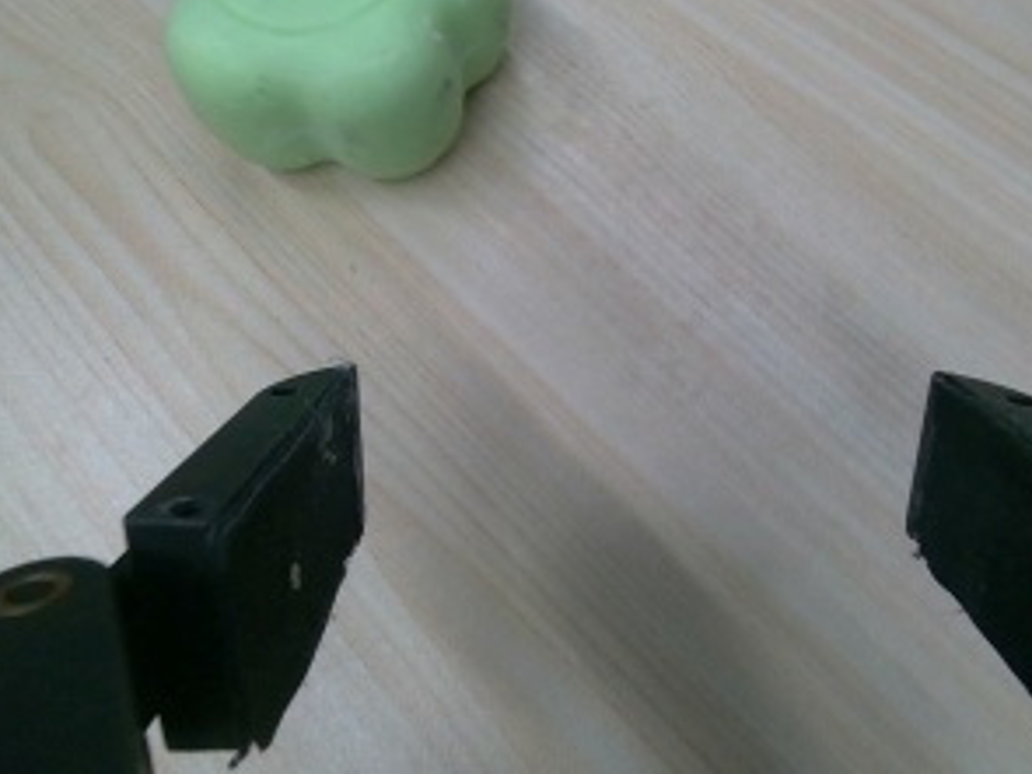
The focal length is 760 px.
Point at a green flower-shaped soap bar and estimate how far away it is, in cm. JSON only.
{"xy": [337, 29], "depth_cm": 12.7}
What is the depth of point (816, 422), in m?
0.142
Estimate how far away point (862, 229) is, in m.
0.152
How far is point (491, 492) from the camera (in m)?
0.140
